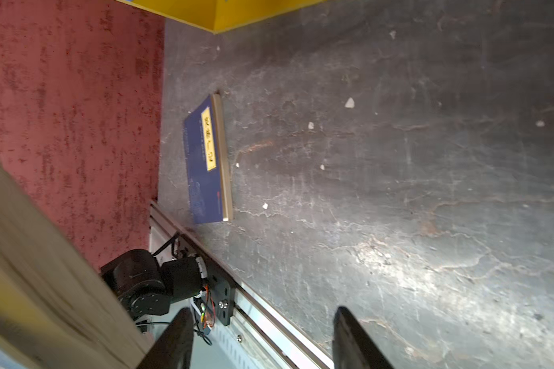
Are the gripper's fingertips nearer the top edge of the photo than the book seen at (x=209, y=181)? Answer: no
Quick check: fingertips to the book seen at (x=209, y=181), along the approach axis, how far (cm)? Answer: 32.2 centimeters
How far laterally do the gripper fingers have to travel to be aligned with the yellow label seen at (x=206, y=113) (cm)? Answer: left 7.9 centimeters
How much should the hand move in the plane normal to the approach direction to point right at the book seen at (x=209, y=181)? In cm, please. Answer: left 7.5 centimeters, down 12.1 centimeters
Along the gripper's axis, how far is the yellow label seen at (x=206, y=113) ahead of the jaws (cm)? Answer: 36.8 centimeters
